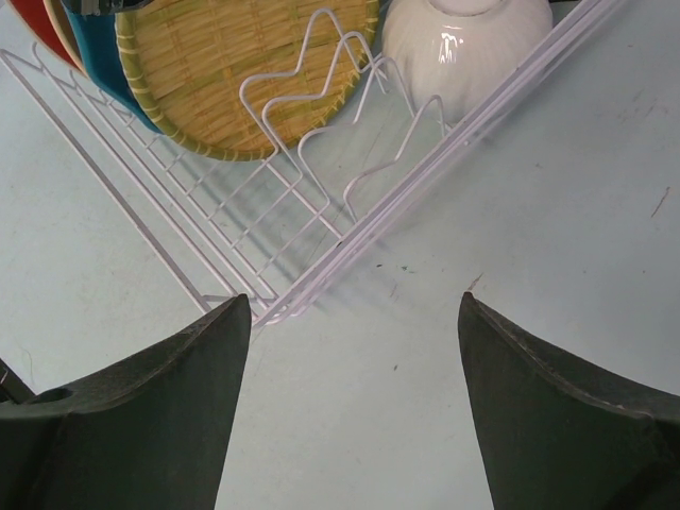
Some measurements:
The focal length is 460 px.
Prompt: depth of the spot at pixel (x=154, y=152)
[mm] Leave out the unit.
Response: 402

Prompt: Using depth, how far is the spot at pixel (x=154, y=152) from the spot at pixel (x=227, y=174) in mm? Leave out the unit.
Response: 75

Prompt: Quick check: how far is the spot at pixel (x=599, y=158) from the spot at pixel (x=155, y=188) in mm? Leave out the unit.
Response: 351

